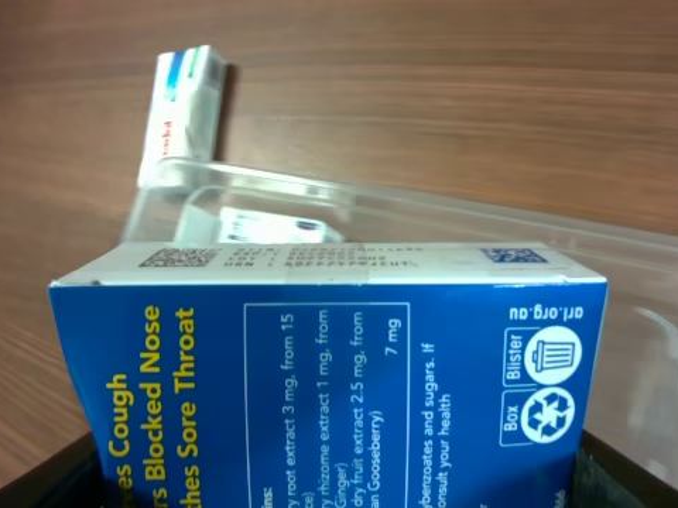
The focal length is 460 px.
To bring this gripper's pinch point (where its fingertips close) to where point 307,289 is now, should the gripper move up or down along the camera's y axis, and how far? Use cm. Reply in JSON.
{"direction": "up", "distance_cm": 3.0}

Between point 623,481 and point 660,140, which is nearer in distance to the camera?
point 623,481

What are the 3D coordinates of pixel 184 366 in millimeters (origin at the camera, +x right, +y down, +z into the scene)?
(-21, 15, 64)

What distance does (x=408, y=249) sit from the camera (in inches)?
3.12

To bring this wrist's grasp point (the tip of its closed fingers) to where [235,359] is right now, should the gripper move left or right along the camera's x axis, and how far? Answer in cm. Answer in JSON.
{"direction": "left", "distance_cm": 1.7}

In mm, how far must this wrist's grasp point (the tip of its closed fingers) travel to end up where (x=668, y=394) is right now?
225

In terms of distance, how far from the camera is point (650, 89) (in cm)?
26.9

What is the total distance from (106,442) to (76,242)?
15.74 inches

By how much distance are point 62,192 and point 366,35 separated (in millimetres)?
310

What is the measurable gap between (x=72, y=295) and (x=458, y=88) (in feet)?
0.992

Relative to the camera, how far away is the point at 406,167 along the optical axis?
315mm

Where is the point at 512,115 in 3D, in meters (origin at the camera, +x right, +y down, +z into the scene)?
(0.114, -0.091, 0.296)

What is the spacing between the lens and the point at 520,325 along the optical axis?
6.3cm

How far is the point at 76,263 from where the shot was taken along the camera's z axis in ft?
1.328

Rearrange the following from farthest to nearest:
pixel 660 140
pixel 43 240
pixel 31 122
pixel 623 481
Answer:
pixel 31 122, pixel 43 240, pixel 660 140, pixel 623 481

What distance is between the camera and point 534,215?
10.94 inches

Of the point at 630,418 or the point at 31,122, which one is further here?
the point at 31,122

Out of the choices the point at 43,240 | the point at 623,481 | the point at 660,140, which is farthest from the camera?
the point at 43,240

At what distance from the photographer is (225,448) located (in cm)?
6.5

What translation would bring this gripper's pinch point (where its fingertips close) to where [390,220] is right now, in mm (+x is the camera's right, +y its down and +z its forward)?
(33, -57, 216)

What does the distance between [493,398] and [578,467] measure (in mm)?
19

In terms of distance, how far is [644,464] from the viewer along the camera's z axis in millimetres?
232

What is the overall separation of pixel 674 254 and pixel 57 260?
469mm

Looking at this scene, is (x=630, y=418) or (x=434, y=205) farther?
(x=434, y=205)

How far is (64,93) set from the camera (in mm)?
460

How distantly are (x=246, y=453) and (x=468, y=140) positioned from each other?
27.8 centimetres

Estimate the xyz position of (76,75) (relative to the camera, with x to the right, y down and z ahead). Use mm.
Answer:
(-261, -178, 460)
